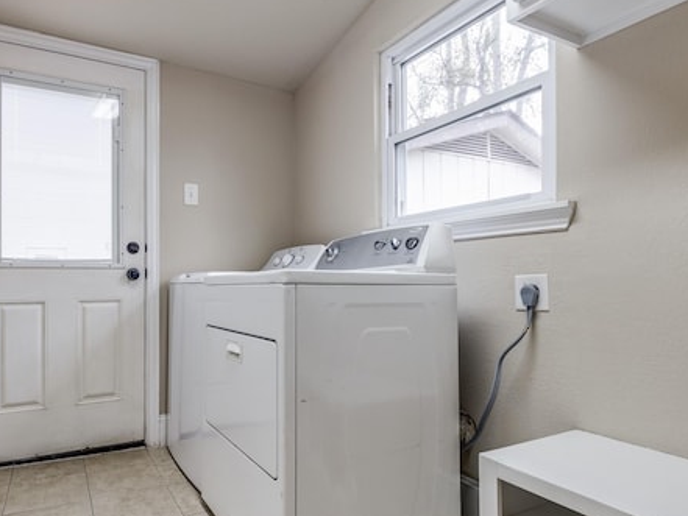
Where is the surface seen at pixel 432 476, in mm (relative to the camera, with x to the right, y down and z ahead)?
(254, 640, 1375)

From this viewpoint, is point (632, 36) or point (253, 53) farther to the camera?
point (253, 53)

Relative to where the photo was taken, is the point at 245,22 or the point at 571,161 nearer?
the point at 571,161

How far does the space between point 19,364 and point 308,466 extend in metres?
1.59

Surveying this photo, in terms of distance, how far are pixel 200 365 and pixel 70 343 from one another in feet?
2.67

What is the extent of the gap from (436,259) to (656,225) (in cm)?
54

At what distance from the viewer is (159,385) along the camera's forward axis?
2.26 m

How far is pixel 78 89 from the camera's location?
212 cm

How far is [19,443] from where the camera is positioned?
6.32 feet

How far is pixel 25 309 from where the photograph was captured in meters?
1.96

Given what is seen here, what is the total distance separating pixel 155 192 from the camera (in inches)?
89.2

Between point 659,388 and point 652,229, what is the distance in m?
0.38

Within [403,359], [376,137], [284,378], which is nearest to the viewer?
[284,378]

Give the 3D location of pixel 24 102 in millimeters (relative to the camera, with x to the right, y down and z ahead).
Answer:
(-1493, -729, 1995)

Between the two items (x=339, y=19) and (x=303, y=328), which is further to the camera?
(x=339, y=19)

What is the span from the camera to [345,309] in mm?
1235

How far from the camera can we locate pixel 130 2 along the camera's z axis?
6.31ft

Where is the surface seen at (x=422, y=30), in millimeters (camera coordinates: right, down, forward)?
(300, -902, 1868)

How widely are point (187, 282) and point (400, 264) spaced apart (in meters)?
0.96

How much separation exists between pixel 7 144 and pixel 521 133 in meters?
2.15

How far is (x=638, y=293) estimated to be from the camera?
1.23 metres

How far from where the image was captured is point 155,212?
2.26 meters

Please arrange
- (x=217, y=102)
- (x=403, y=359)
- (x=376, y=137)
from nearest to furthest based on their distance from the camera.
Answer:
(x=403, y=359), (x=376, y=137), (x=217, y=102)
